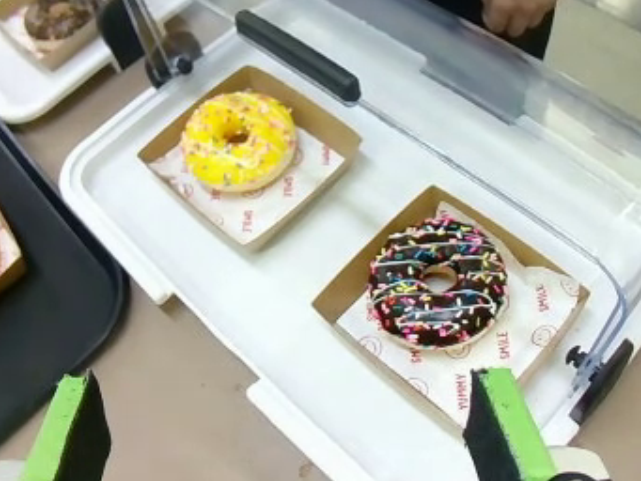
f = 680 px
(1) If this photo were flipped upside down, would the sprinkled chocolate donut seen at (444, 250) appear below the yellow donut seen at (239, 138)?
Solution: No
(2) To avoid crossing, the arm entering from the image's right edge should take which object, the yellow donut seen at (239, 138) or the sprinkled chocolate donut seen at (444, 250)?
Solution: The sprinkled chocolate donut
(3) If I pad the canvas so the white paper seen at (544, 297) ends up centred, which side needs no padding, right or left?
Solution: Left
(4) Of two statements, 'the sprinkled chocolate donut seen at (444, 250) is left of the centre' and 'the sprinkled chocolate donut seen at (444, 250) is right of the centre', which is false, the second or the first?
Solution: The first
